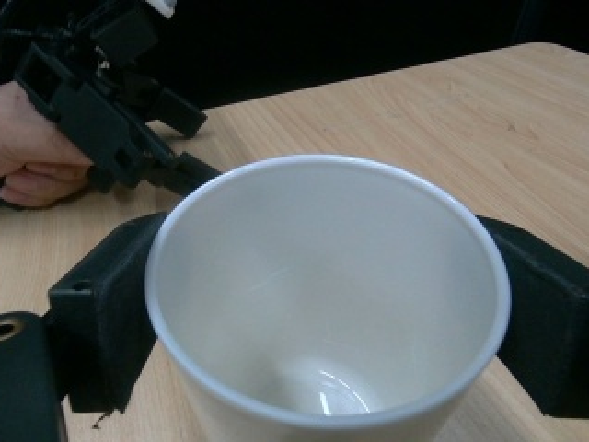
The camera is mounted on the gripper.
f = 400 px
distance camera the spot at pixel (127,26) approximately 19.9 cm
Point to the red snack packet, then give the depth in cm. I don't see the red snack packet anywhere in the frame.
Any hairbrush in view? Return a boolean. false
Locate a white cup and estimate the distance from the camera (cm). (326,284), 13.1 cm
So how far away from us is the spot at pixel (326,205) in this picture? approximately 11.4 cm
